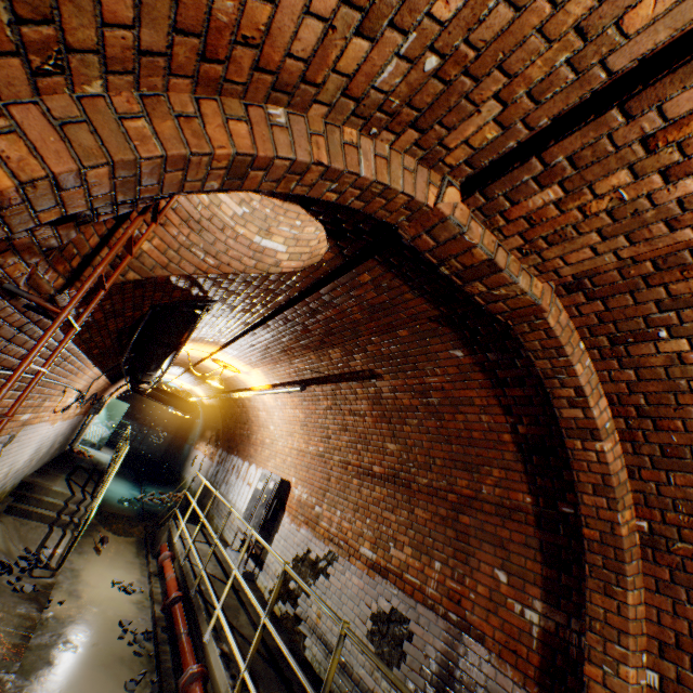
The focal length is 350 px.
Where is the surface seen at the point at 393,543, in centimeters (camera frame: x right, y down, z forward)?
(61, 255, 450)

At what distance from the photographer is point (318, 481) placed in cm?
659

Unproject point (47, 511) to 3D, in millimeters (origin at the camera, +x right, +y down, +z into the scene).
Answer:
(-6048, 3336, 7000)

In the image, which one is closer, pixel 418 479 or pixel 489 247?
pixel 489 247

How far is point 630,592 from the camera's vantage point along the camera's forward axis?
234cm

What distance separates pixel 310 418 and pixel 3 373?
4.94 metres

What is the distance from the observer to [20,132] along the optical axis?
980 millimetres

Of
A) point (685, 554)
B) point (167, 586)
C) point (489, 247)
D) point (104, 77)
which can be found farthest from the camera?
point (167, 586)

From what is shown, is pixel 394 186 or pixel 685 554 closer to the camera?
pixel 394 186

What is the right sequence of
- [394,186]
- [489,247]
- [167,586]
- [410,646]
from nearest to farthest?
[394,186] → [489,247] → [410,646] → [167,586]

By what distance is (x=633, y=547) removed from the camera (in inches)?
96.7

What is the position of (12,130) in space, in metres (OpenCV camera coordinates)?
(-0.94, -0.61, 0.97)

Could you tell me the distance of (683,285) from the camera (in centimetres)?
190

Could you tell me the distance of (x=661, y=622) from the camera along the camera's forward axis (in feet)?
7.61

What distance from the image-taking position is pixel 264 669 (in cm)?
408

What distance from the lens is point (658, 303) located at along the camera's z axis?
2035 mm

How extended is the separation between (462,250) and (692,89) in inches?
41.1

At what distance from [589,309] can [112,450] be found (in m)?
18.9

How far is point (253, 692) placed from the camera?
3166 mm

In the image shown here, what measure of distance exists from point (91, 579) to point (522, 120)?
9.27 m

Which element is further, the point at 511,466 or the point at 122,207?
the point at 511,466

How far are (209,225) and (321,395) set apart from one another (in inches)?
145

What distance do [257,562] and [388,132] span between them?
25.8 feet
